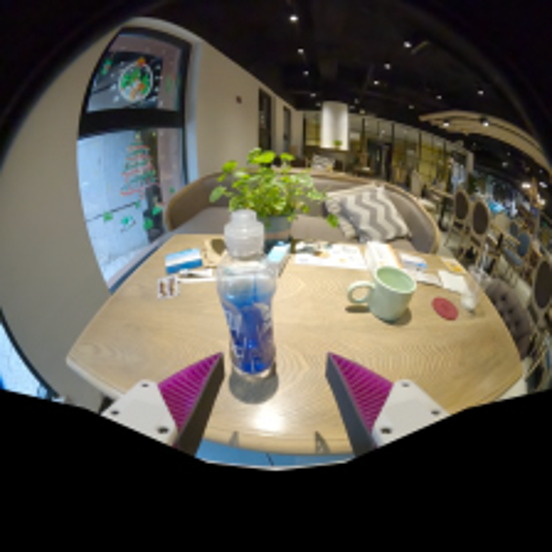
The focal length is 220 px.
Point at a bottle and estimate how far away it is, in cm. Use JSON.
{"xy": [245, 279], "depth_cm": 21.6}
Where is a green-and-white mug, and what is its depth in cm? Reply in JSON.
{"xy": [388, 296], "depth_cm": 38.3}
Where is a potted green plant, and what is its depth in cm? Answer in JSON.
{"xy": [277, 195], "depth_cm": 54.4}
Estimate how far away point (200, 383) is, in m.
0.104
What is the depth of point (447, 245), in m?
2.680
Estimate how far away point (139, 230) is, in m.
1.244
